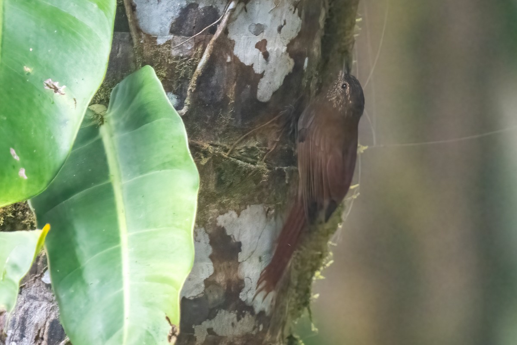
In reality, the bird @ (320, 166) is 0.03 meters wide.
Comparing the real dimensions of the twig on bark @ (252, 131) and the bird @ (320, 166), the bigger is the bird.
